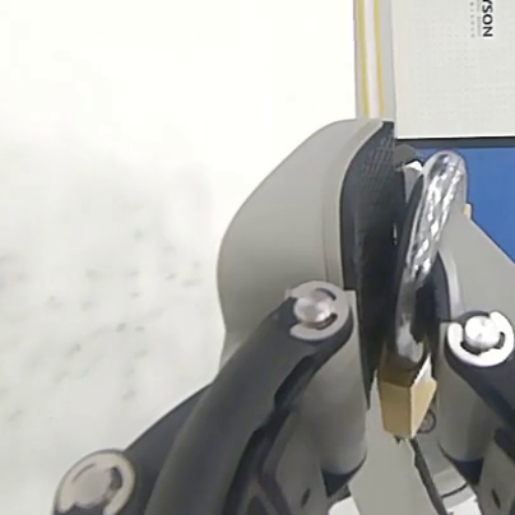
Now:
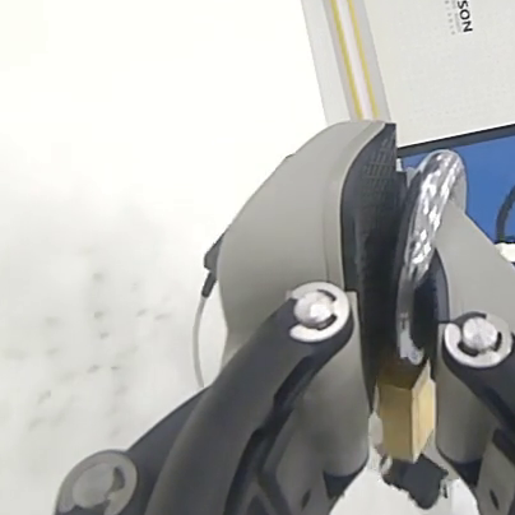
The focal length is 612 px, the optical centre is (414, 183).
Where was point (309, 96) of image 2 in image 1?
[344, 79]
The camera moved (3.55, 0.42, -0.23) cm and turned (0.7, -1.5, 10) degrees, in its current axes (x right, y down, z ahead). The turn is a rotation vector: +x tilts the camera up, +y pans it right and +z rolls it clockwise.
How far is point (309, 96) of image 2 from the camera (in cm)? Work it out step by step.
Same point in image 1: (344, 79)
Lens distortion: small
With the camera's turn undone = (344, 79) rotated by (-0.7, 1.5, -10) degrees = (344, 99)
Parallax in x = 344 - 309 = 35 px
Pixels from centre = 344 - 414 = -70 px
Depth = (focal length * move right - pixels from centre * move ahead) / parallax = (612 * 3.55 - (-70) * (-0.23)) / 35 = (2172.6 - 16.1) / 35 = 2156.5 / 35 = 61.6 cm
